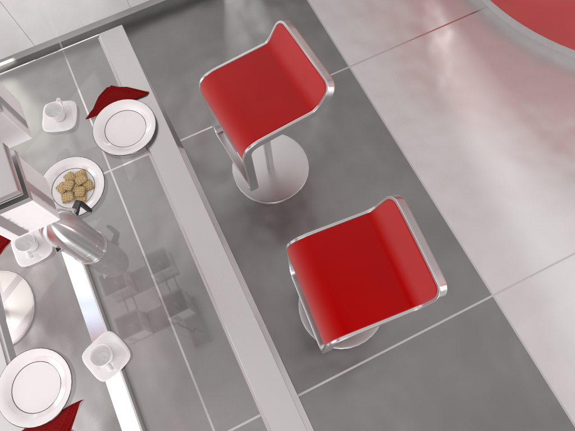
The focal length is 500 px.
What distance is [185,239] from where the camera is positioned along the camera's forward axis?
1.56 metres

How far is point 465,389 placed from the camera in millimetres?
2322

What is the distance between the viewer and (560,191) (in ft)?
8.62

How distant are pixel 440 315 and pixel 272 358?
1.28 m

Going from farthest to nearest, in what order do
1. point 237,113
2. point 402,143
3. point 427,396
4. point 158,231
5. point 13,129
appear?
point 402,143 → point 427,396 → point 237,113 → point 158,231 → point 13,129

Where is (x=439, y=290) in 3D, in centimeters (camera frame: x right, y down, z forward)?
(50, 25, 163)

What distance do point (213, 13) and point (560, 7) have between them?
196cm

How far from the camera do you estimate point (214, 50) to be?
2.99 metres

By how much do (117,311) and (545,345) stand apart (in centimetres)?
198

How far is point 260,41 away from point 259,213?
3.61 feet

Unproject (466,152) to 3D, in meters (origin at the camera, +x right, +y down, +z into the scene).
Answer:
(0.98, -0.34, 2.72)

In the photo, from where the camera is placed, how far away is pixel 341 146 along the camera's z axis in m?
2.76

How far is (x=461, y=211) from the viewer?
2609 mm

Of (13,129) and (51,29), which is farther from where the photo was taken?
(51,29)

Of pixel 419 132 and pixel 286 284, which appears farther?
pixel 419 132

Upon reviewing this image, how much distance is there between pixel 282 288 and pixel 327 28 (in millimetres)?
1605

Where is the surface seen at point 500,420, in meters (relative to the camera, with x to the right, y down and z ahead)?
(0.97, 0.94, 2.27)

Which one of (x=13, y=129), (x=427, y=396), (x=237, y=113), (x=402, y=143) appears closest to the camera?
(x=13, y=129)

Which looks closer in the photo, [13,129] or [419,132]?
[13,129]

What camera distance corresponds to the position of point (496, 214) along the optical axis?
2.60 meters

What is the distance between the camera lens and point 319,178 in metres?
2.70

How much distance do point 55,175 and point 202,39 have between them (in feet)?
5.55

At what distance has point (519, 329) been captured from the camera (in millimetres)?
2403
